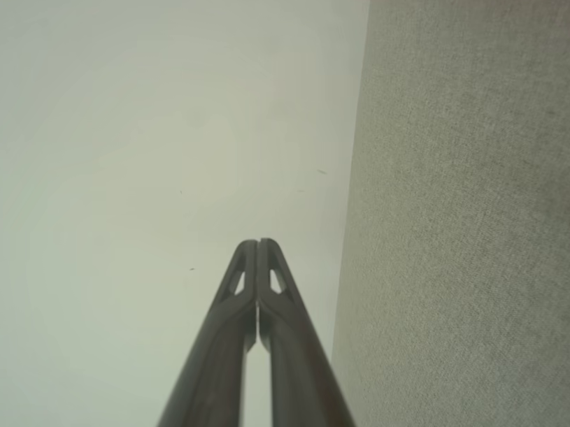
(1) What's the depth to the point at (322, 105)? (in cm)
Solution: The point at (322, 105) sits about 52.6 cm away.
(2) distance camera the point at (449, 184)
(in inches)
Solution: Estimated at 9.2 in.
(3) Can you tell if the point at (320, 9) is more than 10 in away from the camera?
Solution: Yes.
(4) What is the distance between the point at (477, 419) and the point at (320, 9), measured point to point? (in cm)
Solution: I'd say 49.2 cm.
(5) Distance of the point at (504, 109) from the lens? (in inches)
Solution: 7.3 in.
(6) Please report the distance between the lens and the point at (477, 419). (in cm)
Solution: Looks like 19.5 cm.
